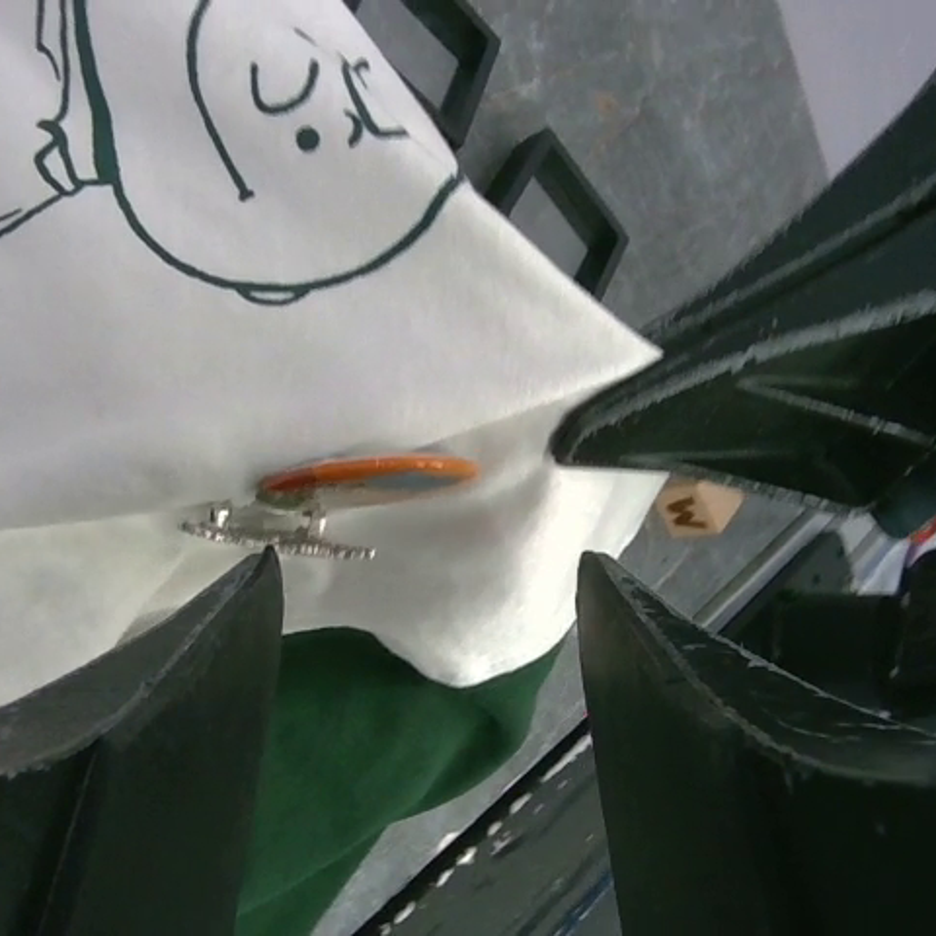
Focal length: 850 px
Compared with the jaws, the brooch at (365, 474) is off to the left.
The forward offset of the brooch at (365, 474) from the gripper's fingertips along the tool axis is 0.9in.
